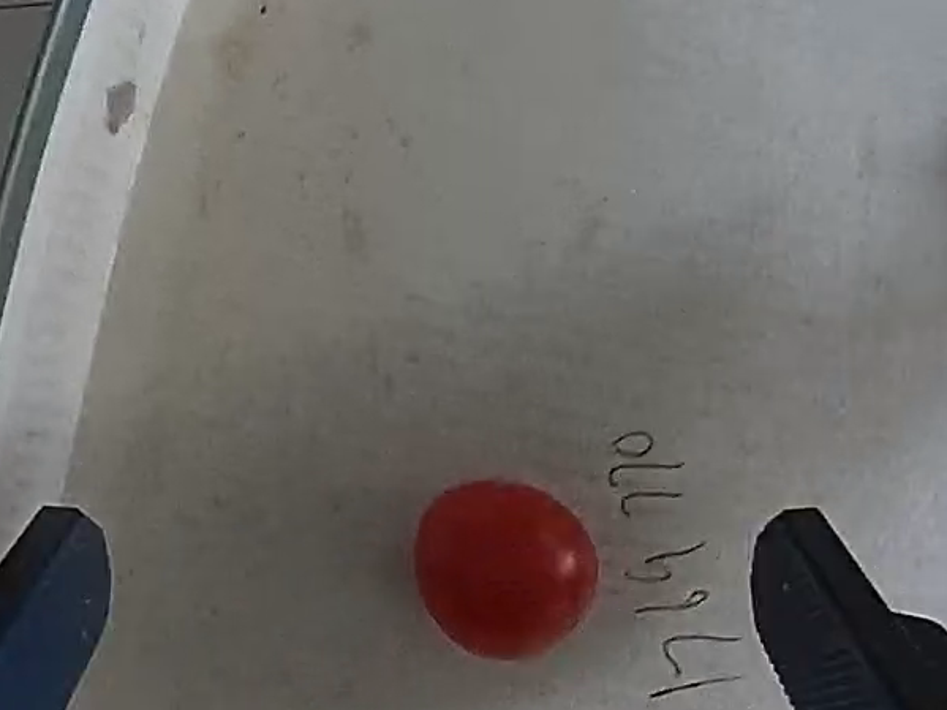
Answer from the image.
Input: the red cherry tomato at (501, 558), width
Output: Just about 0.9 in.
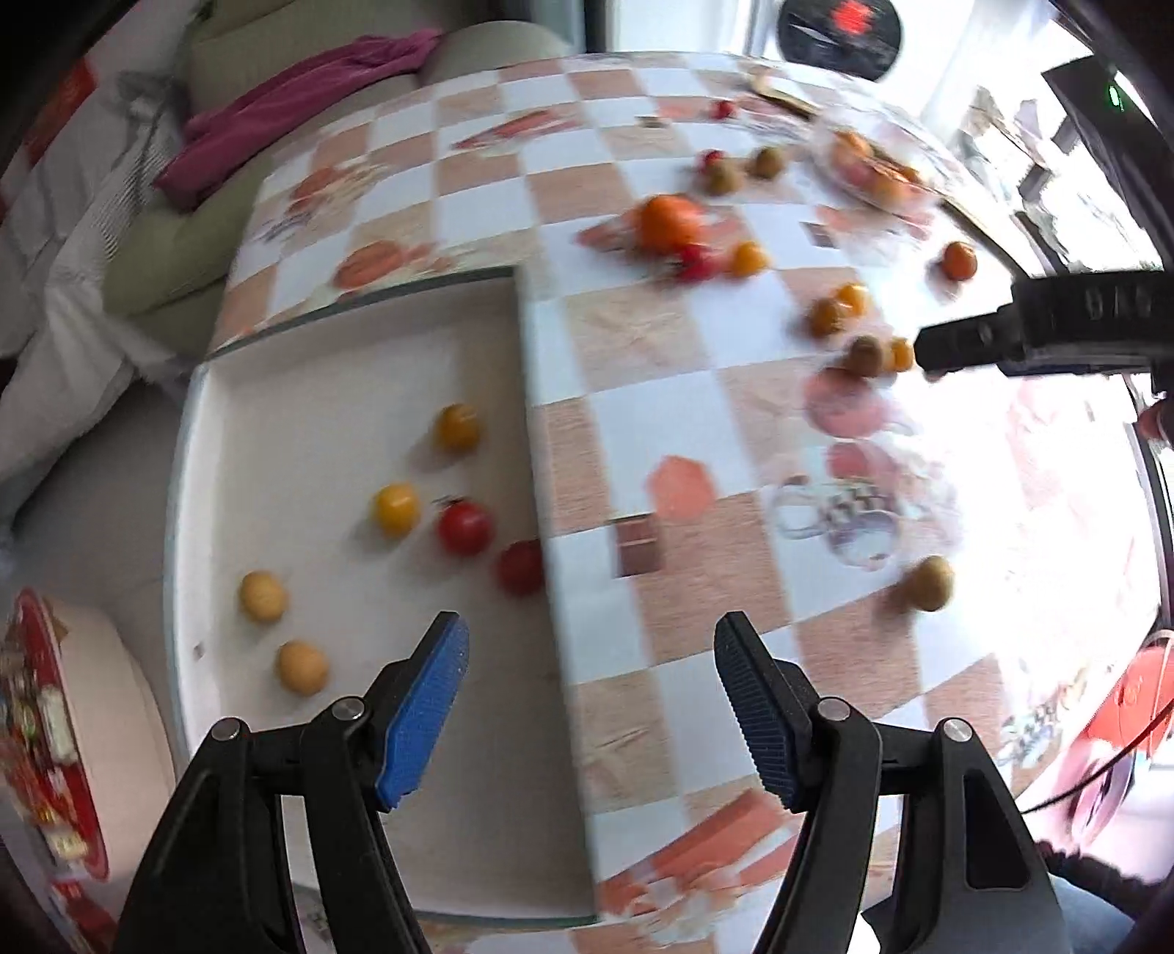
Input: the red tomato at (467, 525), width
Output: Just about 0.9 in.
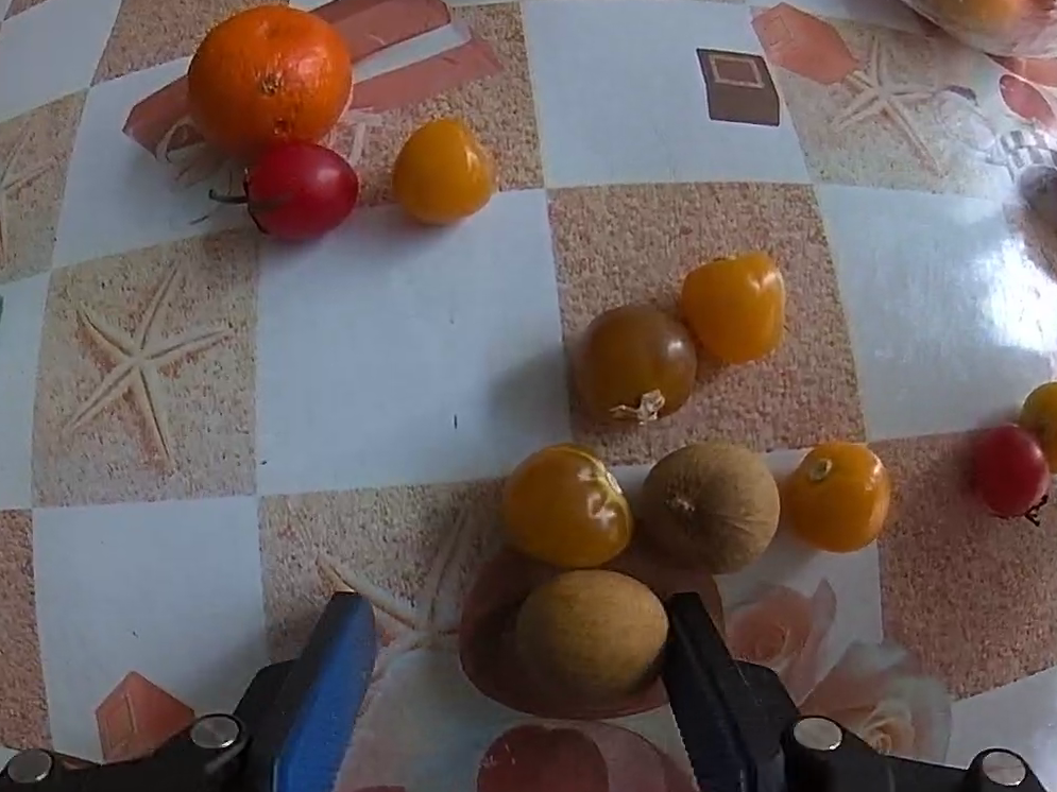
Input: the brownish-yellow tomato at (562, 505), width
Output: Just about 0.8 in.
